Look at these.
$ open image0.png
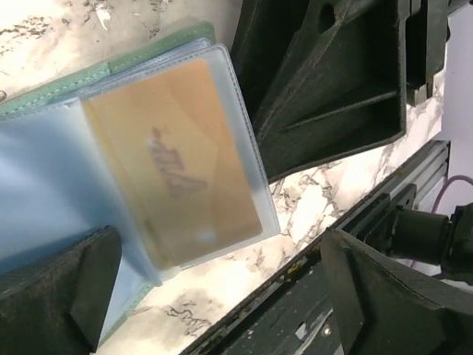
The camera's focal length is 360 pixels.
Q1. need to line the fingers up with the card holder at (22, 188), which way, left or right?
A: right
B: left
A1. B

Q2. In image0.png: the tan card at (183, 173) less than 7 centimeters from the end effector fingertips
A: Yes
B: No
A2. A

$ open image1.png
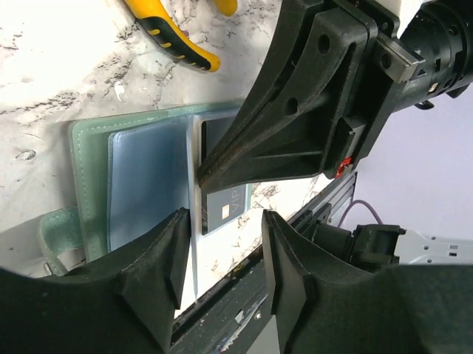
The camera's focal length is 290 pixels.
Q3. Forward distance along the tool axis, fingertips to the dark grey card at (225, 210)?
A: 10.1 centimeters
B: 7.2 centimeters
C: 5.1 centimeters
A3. C

